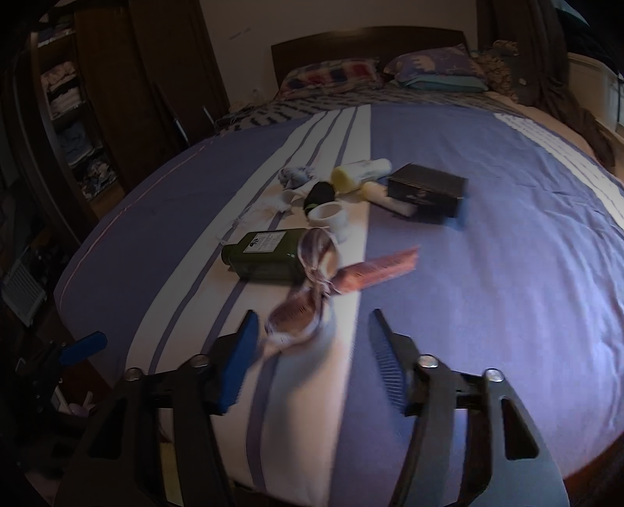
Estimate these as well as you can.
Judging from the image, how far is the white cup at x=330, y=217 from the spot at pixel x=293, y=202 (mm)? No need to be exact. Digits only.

91

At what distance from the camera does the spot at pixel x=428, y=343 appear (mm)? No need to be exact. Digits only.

124

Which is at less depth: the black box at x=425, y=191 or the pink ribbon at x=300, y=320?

pink ribbon

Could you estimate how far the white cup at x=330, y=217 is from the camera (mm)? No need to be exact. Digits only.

195

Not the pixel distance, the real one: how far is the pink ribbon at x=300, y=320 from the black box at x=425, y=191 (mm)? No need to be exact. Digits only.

149

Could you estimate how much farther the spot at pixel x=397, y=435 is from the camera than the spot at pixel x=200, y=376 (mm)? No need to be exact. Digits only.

29

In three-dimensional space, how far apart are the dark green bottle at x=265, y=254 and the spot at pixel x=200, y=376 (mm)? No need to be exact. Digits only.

123

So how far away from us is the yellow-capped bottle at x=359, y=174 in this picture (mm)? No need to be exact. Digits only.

248

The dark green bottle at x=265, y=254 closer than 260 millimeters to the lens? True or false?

True.

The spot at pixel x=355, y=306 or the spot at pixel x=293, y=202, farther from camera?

spot at pixel x=293, y=202

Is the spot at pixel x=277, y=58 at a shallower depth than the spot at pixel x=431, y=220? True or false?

False.

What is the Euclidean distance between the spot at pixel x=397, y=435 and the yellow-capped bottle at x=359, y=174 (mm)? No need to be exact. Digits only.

240

